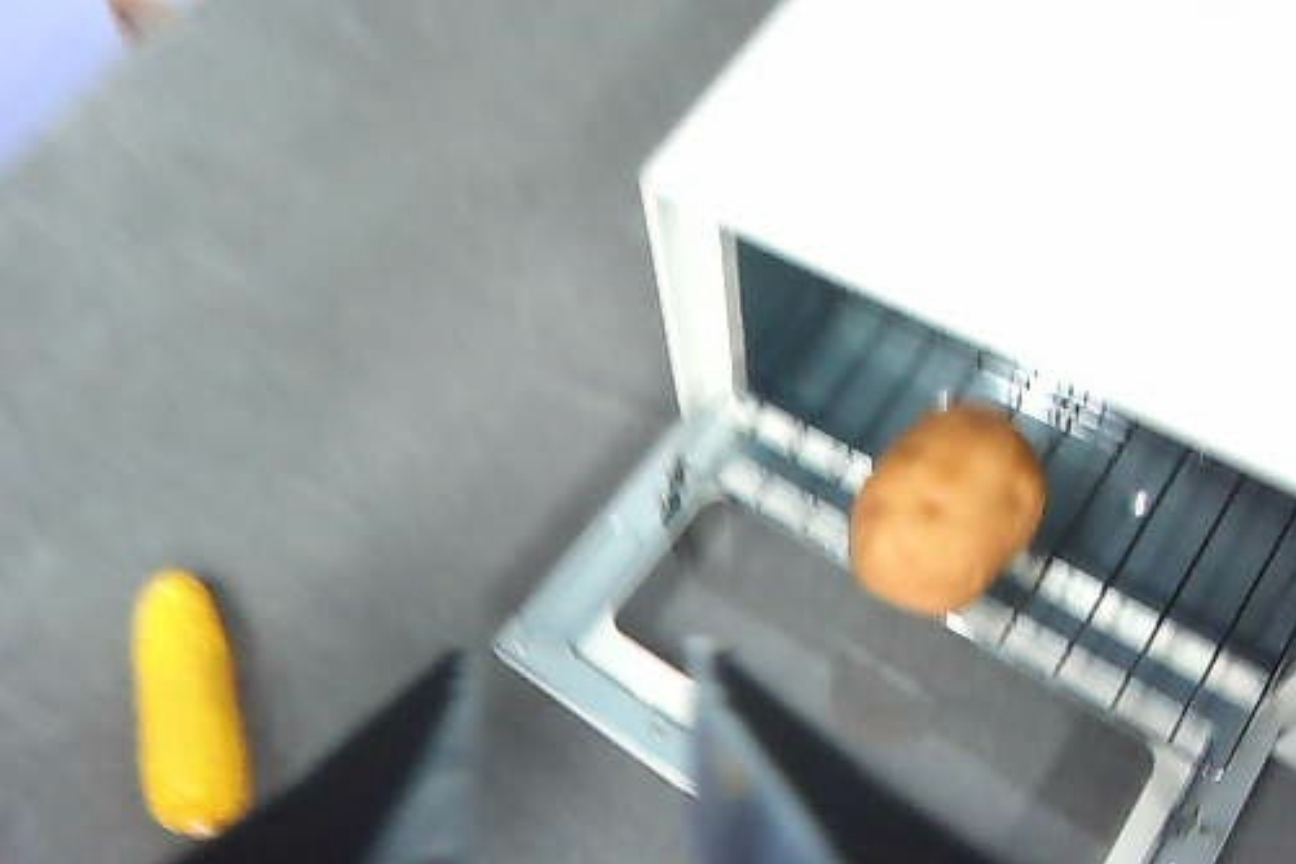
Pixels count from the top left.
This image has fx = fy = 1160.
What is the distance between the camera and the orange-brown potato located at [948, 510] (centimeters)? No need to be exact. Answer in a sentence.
From the lens, the orange-brown potato located at [948, 510] is about 43 cm away.

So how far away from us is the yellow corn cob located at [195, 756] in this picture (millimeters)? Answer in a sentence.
The range from the camera to the yellow corn cob located at [195, 756] is 533 mm.

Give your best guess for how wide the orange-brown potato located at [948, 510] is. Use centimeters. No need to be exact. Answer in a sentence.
From the image, the width of the orange-brown potato located at [948, 510] is estimated at 8 cm.

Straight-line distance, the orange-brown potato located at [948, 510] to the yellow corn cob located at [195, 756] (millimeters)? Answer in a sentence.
The actual distance between the orange-brown potato located at [948, 510] and the yellow corn cob located at [195, 756] is close to 349 mm.

